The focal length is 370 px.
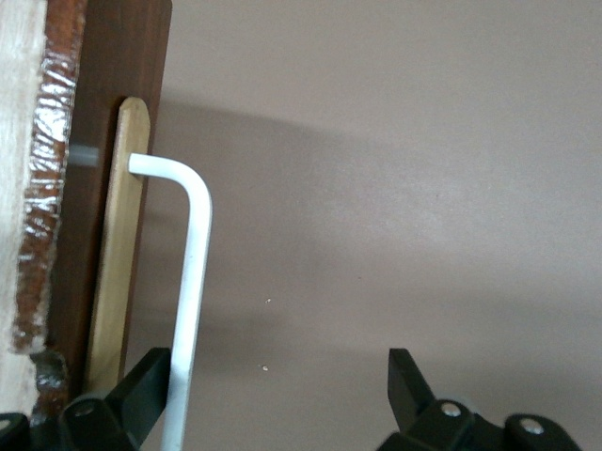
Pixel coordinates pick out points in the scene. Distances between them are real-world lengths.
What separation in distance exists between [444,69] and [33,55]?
11.77 inches

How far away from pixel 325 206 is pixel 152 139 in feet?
0.468

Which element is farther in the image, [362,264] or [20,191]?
[362,264]

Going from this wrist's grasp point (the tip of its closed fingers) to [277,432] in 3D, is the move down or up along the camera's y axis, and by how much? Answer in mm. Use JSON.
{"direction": "down", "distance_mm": 103}

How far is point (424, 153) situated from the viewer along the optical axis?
309 millimetres

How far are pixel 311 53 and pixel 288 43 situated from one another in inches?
0.80

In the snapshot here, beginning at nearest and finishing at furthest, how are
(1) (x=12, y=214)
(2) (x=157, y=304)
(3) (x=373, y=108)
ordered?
(1) (x=12, y=214) → (2) (x=157, y=304) → (3) (x=373, y=108)

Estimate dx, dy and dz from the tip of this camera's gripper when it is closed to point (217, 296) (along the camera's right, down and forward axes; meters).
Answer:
(-0.058, -0.009, 0.124)

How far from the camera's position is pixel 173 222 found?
284 mm

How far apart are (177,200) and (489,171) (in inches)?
10.40

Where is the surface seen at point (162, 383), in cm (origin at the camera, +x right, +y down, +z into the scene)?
(-5.5, 5.9, 13.9)

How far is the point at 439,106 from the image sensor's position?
0.311 m

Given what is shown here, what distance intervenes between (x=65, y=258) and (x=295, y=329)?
8.47 inches

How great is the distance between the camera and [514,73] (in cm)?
31.9

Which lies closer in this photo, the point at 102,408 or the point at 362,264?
the point at 102,408

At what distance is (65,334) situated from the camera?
108 millimetres

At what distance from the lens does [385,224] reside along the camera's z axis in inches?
11.99

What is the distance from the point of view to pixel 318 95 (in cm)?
29.8

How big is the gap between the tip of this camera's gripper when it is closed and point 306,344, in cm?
13.7

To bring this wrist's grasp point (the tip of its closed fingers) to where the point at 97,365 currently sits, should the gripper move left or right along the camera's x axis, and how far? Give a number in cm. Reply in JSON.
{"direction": "left", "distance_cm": 6.2}

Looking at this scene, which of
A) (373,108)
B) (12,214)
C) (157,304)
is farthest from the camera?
(373,108)

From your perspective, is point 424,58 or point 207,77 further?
point 424,58

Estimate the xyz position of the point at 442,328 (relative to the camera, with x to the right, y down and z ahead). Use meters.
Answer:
(0.119, 0.085, 0.311)

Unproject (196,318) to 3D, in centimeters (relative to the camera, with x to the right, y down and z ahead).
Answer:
(-4.0, 3.3, 13.6)

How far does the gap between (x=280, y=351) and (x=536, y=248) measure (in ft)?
0.792

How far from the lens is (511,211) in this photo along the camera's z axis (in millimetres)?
318

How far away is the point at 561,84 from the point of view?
32.5 centimetres
